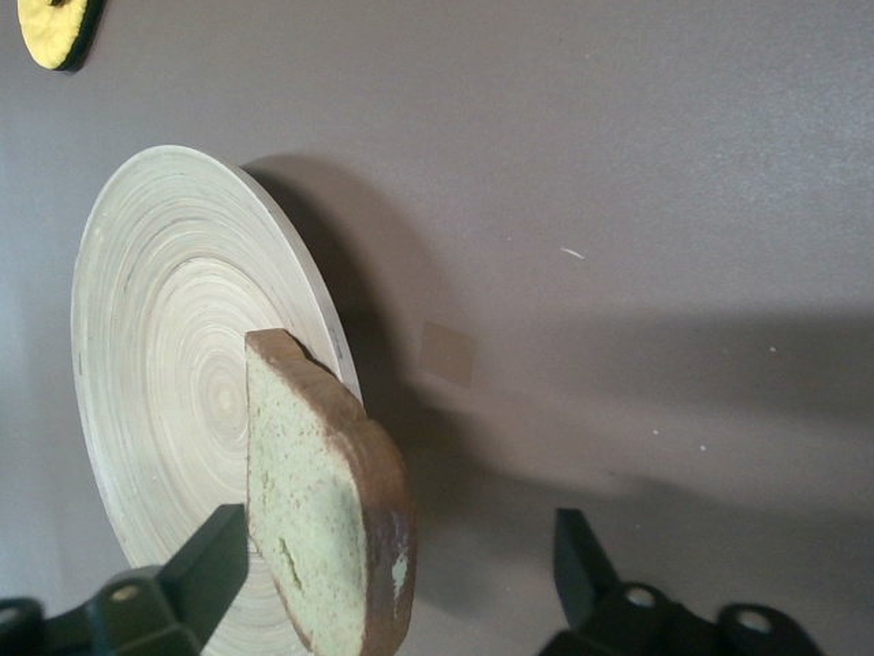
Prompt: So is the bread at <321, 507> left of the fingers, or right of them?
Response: left

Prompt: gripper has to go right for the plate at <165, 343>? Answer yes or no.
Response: no

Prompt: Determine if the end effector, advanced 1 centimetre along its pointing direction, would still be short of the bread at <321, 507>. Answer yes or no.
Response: yes

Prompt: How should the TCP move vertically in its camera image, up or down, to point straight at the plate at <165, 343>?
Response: up

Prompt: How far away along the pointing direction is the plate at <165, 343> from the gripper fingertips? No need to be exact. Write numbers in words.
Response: twenty centimetres

